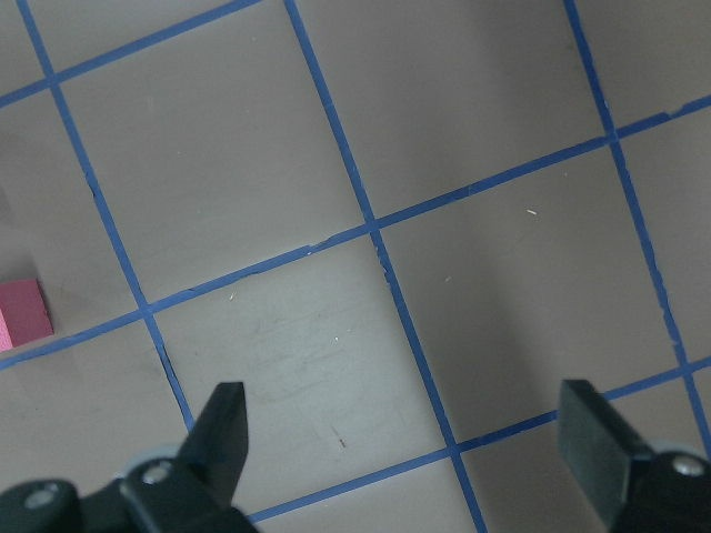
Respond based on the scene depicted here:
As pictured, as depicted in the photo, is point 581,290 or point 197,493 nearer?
point 197,493

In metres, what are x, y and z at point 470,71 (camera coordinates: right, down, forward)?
(0.107, -0.188, 0.492)

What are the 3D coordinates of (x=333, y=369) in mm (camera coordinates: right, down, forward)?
(-24, 98, 500)

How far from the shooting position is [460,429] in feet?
1.631

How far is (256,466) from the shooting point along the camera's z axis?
504mm

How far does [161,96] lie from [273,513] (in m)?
0.421

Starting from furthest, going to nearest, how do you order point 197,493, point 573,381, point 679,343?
point 679,343 → point 573,381 → point 197,493

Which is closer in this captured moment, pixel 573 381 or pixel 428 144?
pixel 573 381

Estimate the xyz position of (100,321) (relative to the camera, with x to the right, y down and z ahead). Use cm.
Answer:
(-25.3, 5.2, 50.5)

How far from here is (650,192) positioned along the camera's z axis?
1.608 ft

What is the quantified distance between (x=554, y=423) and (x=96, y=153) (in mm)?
514

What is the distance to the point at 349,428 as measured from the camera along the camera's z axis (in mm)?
500

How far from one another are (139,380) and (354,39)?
0.391 m

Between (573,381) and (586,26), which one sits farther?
(586,26)

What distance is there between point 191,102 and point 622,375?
49.0cm

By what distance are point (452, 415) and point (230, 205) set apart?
0.969 feet

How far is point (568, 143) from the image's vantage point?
491 millimetres

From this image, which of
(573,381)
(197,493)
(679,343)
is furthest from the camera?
(679,343)

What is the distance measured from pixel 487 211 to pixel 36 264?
0.443 m

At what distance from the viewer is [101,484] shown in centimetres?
50.9

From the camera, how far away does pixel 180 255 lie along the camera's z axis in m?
0.502

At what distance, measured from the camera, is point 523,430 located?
1.625ft

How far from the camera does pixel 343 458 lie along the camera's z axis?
1.645ft
